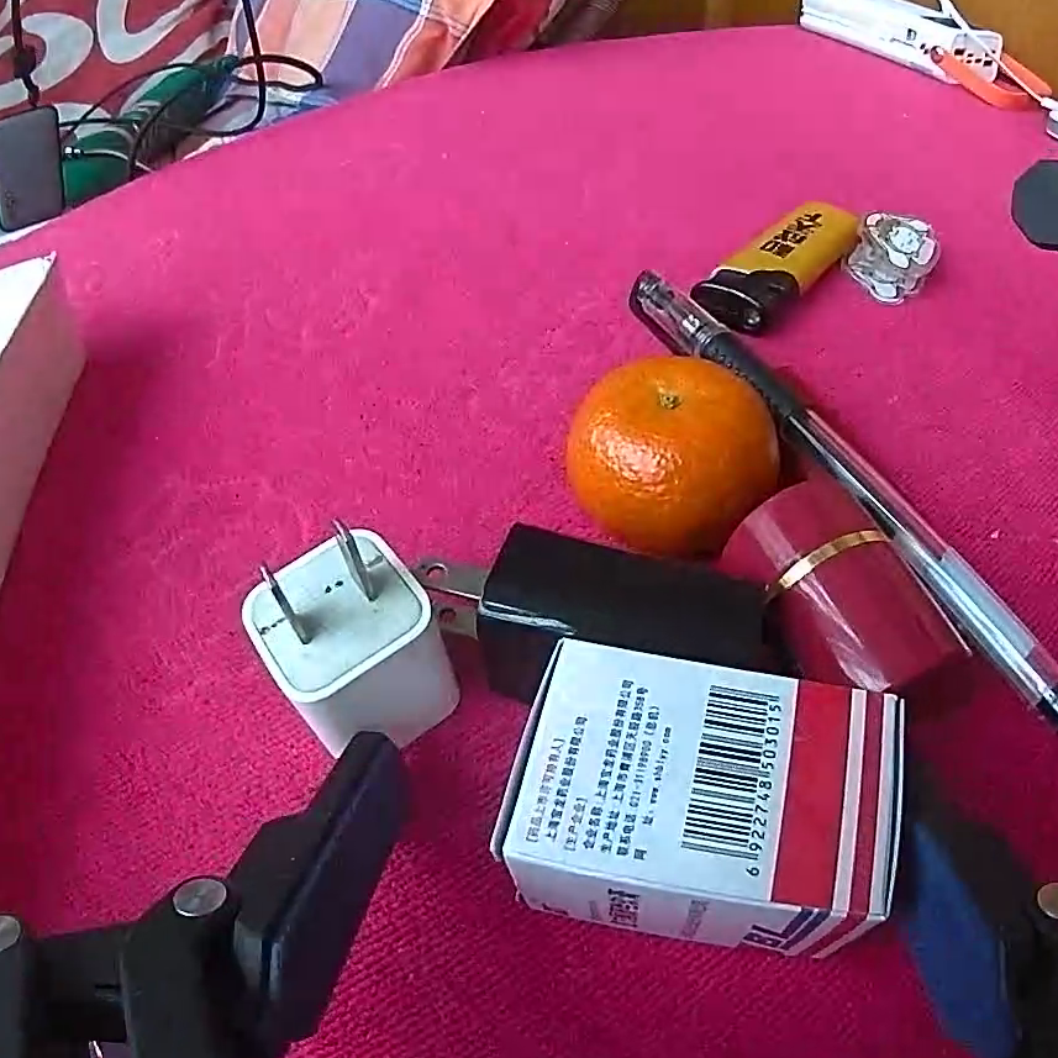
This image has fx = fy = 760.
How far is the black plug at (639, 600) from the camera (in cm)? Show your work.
Physical span ≈ 4.4 cm
Endpoints: (475, 618), (761, 587)
Apparent span = √((761 − 475)² + (618 − 587)²) = 288 px
Depth = focal length × physical span / apparent span = 760 × 4.4 / 288 = 11.6 cm
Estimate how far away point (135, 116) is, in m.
0.401
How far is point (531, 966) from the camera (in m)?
0.104
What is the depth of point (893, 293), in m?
0.218
